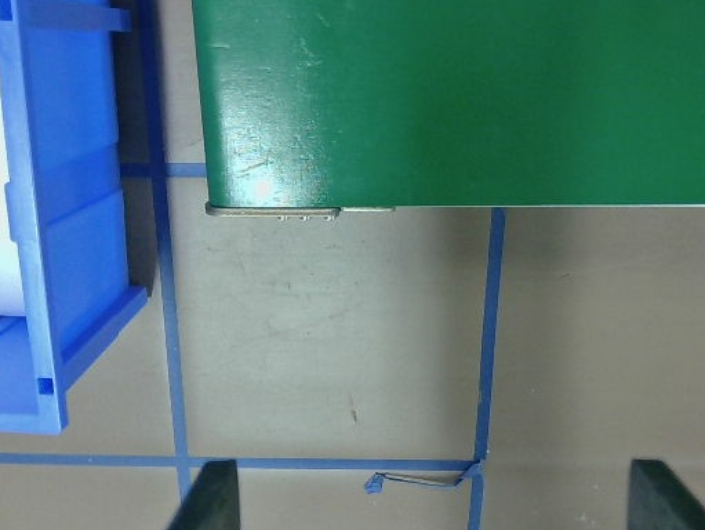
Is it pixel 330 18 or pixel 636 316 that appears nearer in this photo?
pixel 330 18

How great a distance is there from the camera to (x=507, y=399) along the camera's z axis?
501mm

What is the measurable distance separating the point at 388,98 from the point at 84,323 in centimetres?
23.1

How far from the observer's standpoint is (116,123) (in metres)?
0.434

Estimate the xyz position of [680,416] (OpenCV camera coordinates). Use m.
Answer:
(0.262, 0.121, 0.499)

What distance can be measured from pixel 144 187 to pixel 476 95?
0.244 metres

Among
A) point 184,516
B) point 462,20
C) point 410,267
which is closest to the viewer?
point 184,516

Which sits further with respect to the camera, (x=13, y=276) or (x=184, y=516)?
(x=13, y=276)

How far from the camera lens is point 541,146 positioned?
0.367 m

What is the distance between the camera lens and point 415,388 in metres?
0.502

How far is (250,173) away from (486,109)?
0.470 feet

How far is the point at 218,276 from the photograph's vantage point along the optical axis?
0.480 m

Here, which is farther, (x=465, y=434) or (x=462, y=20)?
(x=465, y=434)

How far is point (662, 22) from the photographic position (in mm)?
341

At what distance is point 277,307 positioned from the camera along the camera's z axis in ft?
1.592

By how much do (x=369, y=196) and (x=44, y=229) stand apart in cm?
17.5

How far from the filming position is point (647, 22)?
341 millimetres

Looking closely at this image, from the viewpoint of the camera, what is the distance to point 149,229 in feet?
1.542

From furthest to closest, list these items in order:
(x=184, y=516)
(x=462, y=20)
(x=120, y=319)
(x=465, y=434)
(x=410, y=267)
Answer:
(x=465, y=434) → (x=410, y=267) → (x=120, y=319) → (x=462, y=20) → (x=184, y=516)

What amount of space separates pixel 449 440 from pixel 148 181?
0.304 metres

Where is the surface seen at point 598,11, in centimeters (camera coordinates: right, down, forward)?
(13.6, -14.0, 34.1)

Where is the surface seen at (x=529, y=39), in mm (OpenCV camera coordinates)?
(99, -127, 348)

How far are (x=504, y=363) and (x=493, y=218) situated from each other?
0.117 meters
